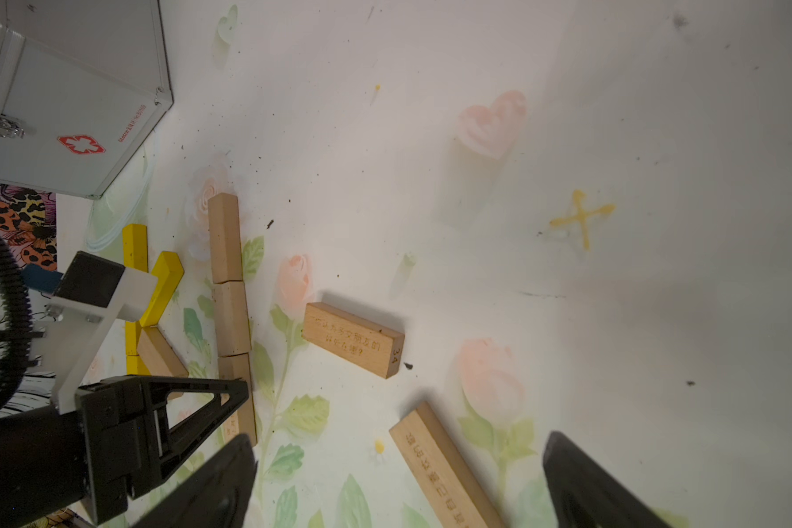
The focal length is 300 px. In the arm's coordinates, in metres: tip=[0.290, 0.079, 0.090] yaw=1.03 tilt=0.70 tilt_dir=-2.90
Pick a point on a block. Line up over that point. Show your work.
Block: at (463, 506)
Spot straight below the gripper: (476, 372)
Offset right in the image ≈ -0.002 m
Offset up in the image ≈ -0.062 m
Image right, in the arm's axes = (cos(yaw), sin(yaw)) = (cos(1.03), sin(1.03)) = (0.515, 0.857)
Image up, in the arm's axes = (-sin(yaw), cos(yaw)) = (-0.857, 0.515)
Move = offset right × image right + offset up × image up = -0.002 × (0.515, 0.857) + (-0.062) × (-0.857, 0.515) = (0.052, -0.034) m
Goal = tip + move = (0.290, 0.079) + (0.052, -0.034) = (0.342, 0.045) m
Distance to move = √(0.052² + (-0.034)²) = 0.062 m
Lined up already (within 0.02 m)? 0.062 ≥ 0.02, so no
